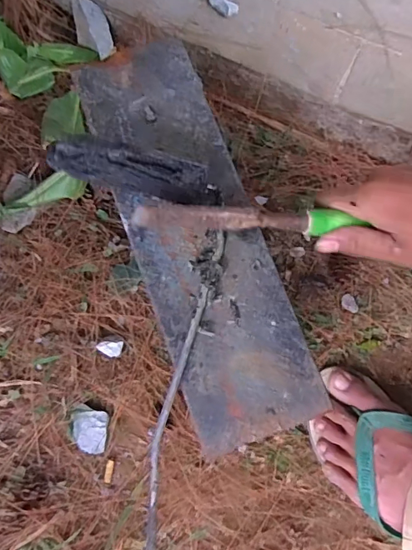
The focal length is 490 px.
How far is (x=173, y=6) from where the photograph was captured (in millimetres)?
606

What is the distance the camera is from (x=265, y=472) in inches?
20.50

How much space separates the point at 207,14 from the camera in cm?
60.1

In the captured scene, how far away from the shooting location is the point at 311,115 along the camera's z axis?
0.59 metres

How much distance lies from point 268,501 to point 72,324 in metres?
0.29

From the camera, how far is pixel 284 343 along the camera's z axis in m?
0.36

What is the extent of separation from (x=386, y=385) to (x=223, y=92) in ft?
1.34

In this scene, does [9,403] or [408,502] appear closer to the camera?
[408,502]

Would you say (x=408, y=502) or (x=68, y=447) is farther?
(x=68, y=447)

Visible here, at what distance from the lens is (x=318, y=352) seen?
1.819 ft

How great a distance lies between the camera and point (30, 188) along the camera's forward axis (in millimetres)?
577

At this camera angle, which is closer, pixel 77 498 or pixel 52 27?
pixel 77 498

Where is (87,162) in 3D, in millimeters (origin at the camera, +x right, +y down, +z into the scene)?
(-80, -76, 332)

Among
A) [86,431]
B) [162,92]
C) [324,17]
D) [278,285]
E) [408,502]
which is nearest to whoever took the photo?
[278,285]

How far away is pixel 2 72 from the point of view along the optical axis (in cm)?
57.7

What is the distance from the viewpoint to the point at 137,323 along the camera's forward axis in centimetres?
56.3

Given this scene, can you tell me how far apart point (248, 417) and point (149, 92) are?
0.28 meters

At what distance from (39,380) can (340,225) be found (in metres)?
0.36

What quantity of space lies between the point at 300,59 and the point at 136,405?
1.443 ft

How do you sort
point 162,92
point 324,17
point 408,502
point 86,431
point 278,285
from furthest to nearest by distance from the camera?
point 324,17, point 86,431, point 408,502, point 162,92, point 278,285

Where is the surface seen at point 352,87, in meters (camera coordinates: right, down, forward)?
(0.169, -0.216, 0.564)

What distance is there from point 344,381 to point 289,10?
0.45 m

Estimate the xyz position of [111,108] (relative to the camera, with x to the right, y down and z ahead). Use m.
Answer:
(-0.079, -0.139, 0.412)
